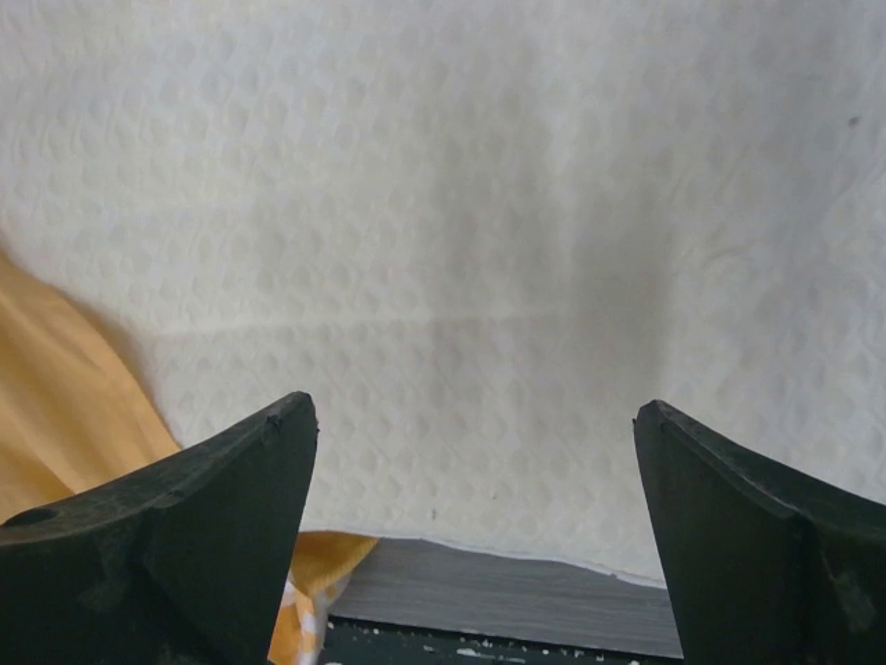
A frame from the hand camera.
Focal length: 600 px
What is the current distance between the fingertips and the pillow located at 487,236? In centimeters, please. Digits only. 8.3
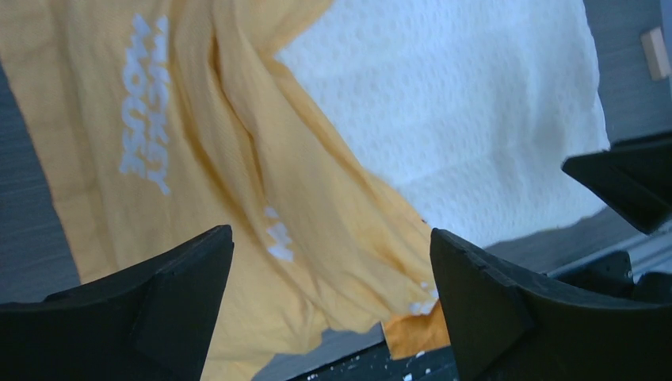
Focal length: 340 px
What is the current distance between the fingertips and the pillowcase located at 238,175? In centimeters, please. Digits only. 14.8
